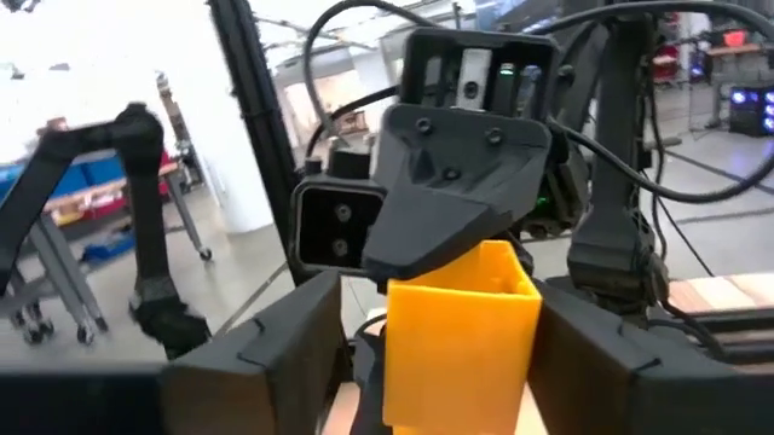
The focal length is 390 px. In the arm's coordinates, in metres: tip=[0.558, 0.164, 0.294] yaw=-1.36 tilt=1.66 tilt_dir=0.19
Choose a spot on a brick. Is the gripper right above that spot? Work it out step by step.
Brick: pixel (462, 334)
Where the gripper would land: (424, 285)
Offset right in the image ≈ 0.006 m
Offset up in the image ≈ -0.025 m
Image right, in the arm's axes = (cos(yaw), sin(yaw)) = (cos(-1.36), sin(-1.36)) = (0.209, -0.978)
Image up, in the arm's axes = (-sin(yaw), cos(yaw)) = (0.978, 0.209)
Move = offset right × image right + offset up × image up = 0.006 × (0.209, -0.978) + (-0.025) × (0.978, 0.209) = (-0.023, -0.011) m
Goal = tip + move = (0.558, 0.164) + (-0.023, -0.011) = (0.535, 0.153) m
Length of the move = √((-0.023)² + (-0.011)²) = 0.025 m
Lined up (within 0.02 m)? 0.025 ≥ 0.02, so no
